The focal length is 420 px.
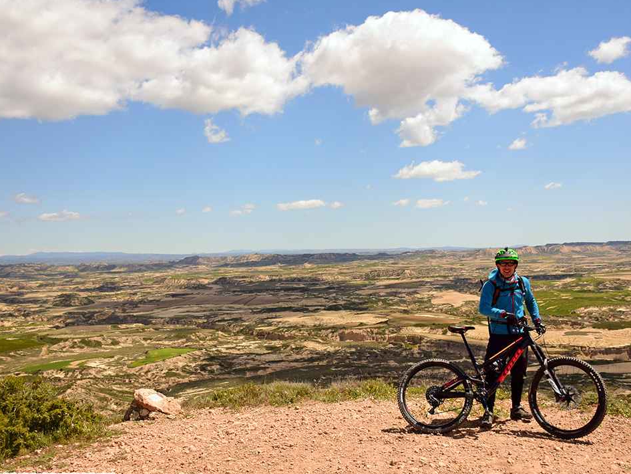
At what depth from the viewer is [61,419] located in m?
10.4

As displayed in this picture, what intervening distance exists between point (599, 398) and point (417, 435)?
3423 millimetres

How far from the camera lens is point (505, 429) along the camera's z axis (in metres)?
8.12

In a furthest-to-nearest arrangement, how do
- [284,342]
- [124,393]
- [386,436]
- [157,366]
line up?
[284,342] > [157,366] > [124,393] > [386,436]

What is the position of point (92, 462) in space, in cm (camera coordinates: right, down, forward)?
(-420, 429, 811)

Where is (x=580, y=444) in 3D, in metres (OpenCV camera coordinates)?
(4.80, 3.77, 7.30)

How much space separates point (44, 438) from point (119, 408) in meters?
29.9

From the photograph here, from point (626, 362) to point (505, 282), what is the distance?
54238mm

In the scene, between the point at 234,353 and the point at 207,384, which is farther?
the point at 234,353

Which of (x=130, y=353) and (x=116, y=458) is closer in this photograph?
(x=116, y=458)

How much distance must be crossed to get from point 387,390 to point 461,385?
4.12 metres

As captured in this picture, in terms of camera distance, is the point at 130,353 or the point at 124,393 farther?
the point at 130,353

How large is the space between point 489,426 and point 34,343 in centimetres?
8459

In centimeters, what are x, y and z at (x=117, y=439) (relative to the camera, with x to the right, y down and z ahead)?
(-439, 453, 951)

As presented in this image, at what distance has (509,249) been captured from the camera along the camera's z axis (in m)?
8.03

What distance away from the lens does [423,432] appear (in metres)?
8.10

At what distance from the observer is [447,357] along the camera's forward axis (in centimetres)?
5704

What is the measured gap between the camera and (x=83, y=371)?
173 feet

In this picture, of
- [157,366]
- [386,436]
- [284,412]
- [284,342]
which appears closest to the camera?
[386,436]

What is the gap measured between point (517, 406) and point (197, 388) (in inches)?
1676

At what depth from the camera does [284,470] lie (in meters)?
7.01

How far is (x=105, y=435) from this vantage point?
9.89 meters

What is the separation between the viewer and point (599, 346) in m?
56.3
